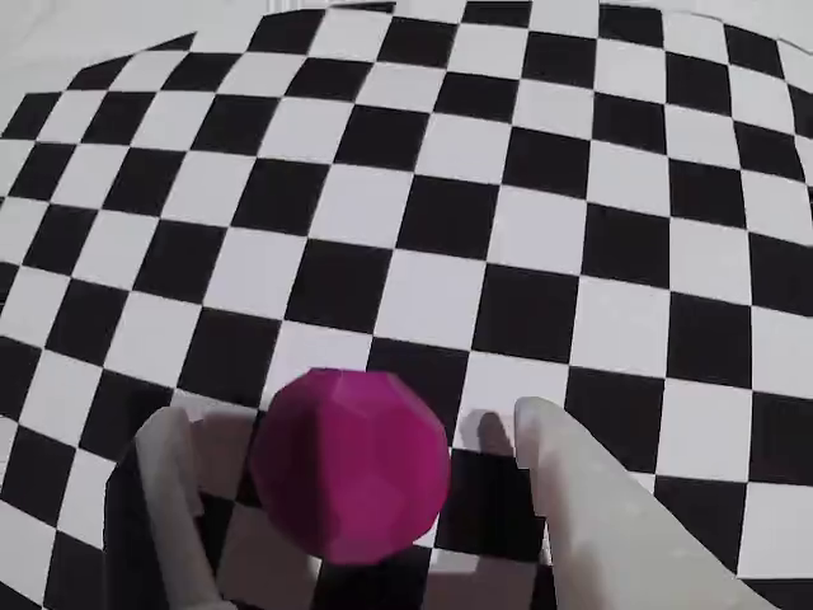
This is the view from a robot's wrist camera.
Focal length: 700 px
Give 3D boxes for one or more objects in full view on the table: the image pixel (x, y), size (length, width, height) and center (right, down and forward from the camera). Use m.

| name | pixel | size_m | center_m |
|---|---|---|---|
| magenta faceted ball | [352, 467] | [0.031, 0.030, 0.030] | [-0.009, 0.029, 0.115] |

